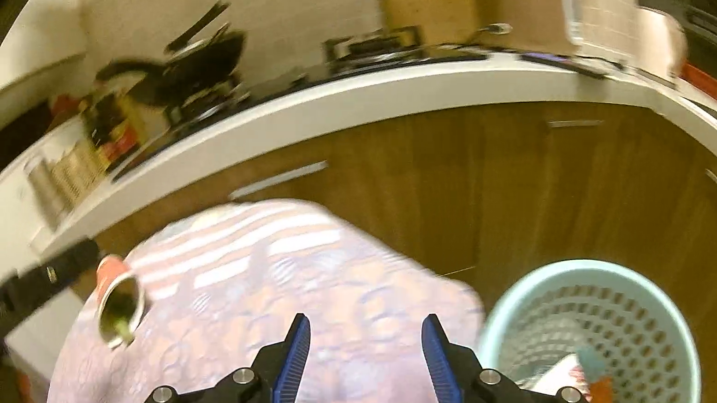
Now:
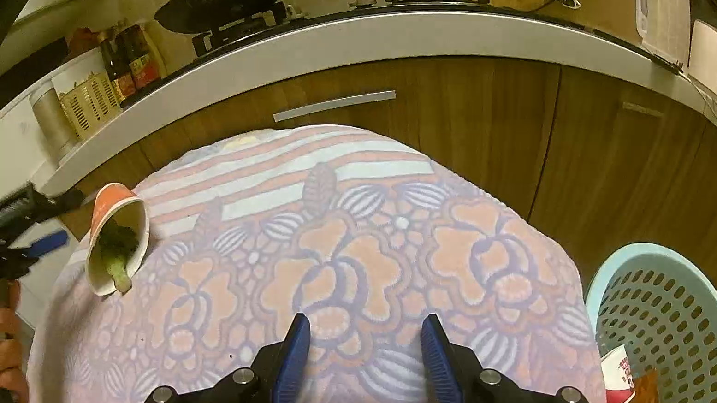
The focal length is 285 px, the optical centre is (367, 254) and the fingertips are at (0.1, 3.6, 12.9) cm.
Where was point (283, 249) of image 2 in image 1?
[234, 309]
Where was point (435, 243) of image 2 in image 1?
[335, 298]
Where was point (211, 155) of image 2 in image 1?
[184, 231]
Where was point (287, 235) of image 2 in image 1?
[237, 298]
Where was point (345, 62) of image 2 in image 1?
[281, 144]
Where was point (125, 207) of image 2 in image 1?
[123, 282]
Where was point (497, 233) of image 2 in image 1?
[381, 286]
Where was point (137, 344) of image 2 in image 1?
[141, 380]
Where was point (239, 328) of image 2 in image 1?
[208, 364]
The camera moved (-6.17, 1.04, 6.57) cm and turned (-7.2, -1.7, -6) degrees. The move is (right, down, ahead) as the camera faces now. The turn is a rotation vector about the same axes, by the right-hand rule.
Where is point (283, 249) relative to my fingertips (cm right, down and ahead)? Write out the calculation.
Match in image 1: (234, 309)
Lens distortion: too large to triangulate
Depth by eye ≈ 17.4 cm
Right of the camera ≈ -5.3 cm
Down from the camera ≈ -0.4 cm
From the fingertips = (right, down, depth) - fingertips = (-5.3, -0.4, 17.4) - (0.1, 3.6, 12.9) = (-5.4, -4.0, 4.5) cm
Between the fingers? no
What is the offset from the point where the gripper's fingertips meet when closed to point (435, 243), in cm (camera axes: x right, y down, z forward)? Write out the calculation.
Match in image 1: (335, 298)
Lens distortion: small
With the camera's turn undone = (335, 298) rotated by (7.2, 1.7, 6) degrees = (341, 259)
Disparity in x = 341 - 435 = -94 px
Pixels from centre = 341 - 367 = -26 px
Depth = (focal length · move right - pixels from centre · move ahead) / disparity = (285 · (-6.17) - (-26) · 6.57) / (-94) = (-1758.45 - (-170.82)) / (-94) = -1587.63 / (-94) = 16.9 cm
Right of the camera = (x - centre x) · depth / focal length = (435 - 367) · 16.9 / 285 = 4.0 cm
Down from the camera = (y - centre y) · depth / focal length = (243 - 254) · 16.9 / 285 = -0.7 cm
From the fingertips = (right, down, depth) - fingertips = (4.0, -0.7, 16.9) - (0.1, 3.6, 12.9) = (3.9, -4.3, 4.0) cm
Between the fingers? no
